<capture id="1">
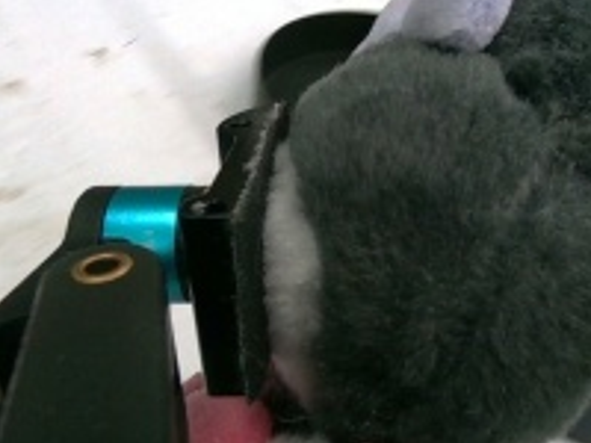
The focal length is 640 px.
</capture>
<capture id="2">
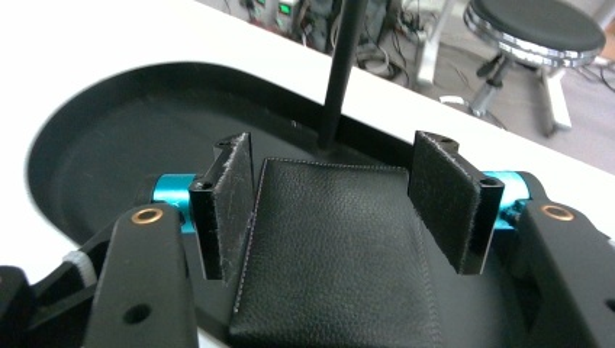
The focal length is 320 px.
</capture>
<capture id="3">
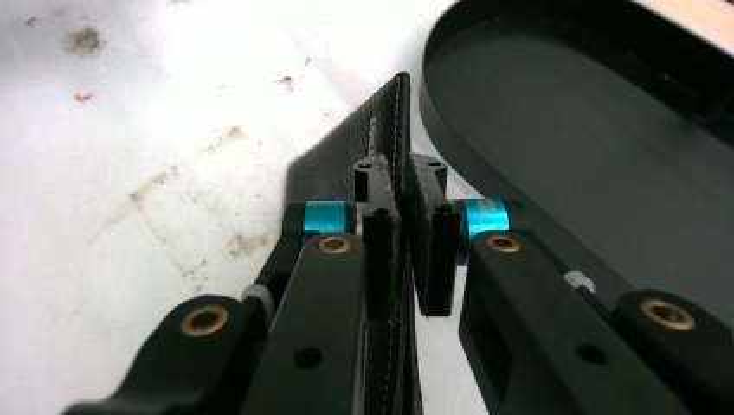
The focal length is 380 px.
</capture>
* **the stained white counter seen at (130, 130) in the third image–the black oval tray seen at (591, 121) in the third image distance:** 0.287 meters
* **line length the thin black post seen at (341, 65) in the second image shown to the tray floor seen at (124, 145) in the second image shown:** 0.154 meters
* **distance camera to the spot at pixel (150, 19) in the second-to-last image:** 0.316 meters
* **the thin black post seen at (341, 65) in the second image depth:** 0.172 meters
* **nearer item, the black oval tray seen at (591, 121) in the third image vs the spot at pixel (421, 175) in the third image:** the spot at pixel (421, 175) in the third image
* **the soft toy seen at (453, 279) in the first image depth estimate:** 0.086 meters
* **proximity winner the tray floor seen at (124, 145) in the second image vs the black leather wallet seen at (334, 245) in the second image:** the black leather wallet
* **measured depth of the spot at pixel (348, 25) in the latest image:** 0.270 meters
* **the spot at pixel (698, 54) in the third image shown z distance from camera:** 0.221 meters
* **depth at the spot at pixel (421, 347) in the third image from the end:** 0.088 meters
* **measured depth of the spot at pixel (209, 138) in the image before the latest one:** 0.225 meters
